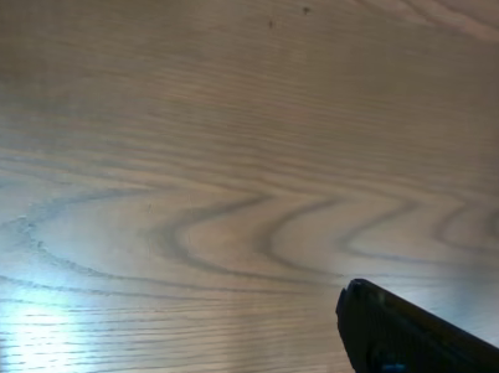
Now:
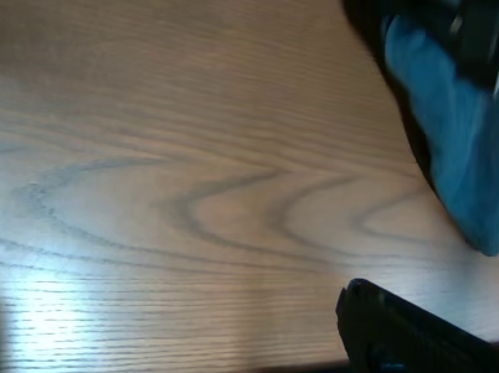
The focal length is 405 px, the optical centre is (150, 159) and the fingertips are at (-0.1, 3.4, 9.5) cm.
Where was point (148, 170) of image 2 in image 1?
[133, 200]
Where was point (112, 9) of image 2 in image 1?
[94, 46]
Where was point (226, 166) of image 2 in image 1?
[210, 193]
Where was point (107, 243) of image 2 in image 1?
[96, 274]
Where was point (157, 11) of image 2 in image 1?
[137, 47]
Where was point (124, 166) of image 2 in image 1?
[110, 197]
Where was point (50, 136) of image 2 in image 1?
[36, 171]
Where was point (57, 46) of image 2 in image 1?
[41, 83]
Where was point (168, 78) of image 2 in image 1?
[149, 110]
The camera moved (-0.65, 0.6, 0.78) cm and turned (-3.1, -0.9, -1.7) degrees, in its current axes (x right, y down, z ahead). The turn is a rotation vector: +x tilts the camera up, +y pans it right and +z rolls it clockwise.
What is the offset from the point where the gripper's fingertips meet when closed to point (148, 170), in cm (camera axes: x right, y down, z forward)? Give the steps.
In image 1: (133, 200)
Lens distortion: small
Corrected for the turn = (133, 200) rotated by (3.1, 0.9, 1.7) degrees = (139, 178)
Disparity in x = 139 - 148 = -9 px, too small to triangulate
Depth by eye ≈ 30.6 cm
Right of the camera = (x - centre x) * depth / focal length = (148 - 150) * 30.6 / 405 = -0.2 cm
Down from the camera = (y - centre y) * depth / focal length = (170 - 159) * 30.6 / 405 = 0.8 cm
From the fingertips = (right, down, depth) - fingertips = (-0.2, 0.8, 30.6) - (-0.1, 3.4, 9.5) = (-0.1, -2.6, 21.1) cm
Between the fingers? no
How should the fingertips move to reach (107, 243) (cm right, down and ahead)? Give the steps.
In image 1: (96, 274)
Lens distortion: small
Corrected for the turn = (96, 274) rotated by (3.1, 0.9, 1.7) degrees = (100, 249)
Disparity in x = 100 - 107 = -7 px, too small to triangulate
Depth by eye ≈ 30.8 cm
Right of the camera = (x - centre x) * depth / focal length = (107 - 150) * 30.8 / 405 = -3.3 cm
Down from the camera = (y - centre y) * depth / focal length = (243 - 159) * 30.8 / 405 = 6.4 cm
From the fingertips = (right, down, depth) - fingertips = (-3.3, 6.4, 30.8) - (-0.1, 3.4, 9.5) = (-3.2, 3.0, 21.3) cm
Between the fingers? no
